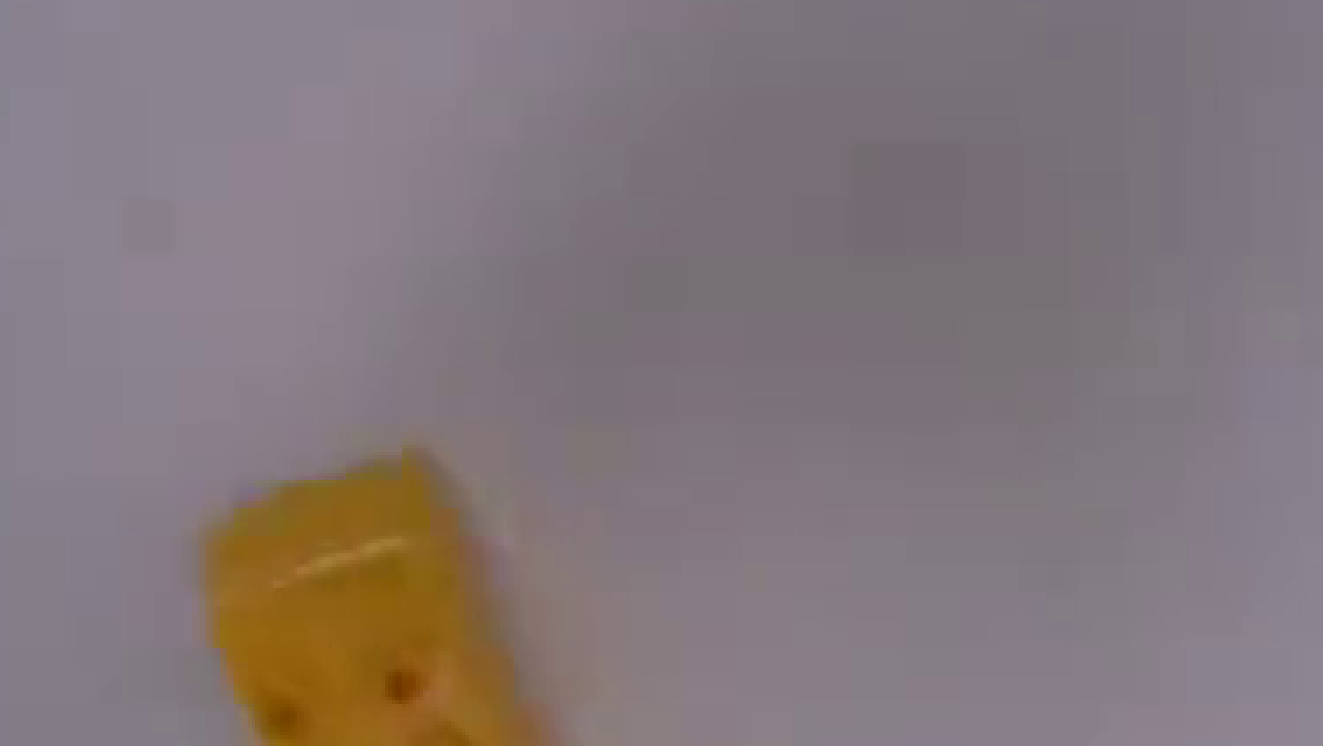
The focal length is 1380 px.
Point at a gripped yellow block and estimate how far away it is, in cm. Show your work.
Location: (358, 646)
Opposite edges: (257, 721), (496, 642)
Span in the image = √((496 - 257)² + (721 - 642)²) = 252 px
Real span ≈ 3.2 cm
Distance = focal length × real span / span in the image = 1380 × 3.2 / 252 = 17.5 cm
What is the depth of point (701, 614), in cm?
18.8
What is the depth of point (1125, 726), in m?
0.189
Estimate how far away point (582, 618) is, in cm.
18.9
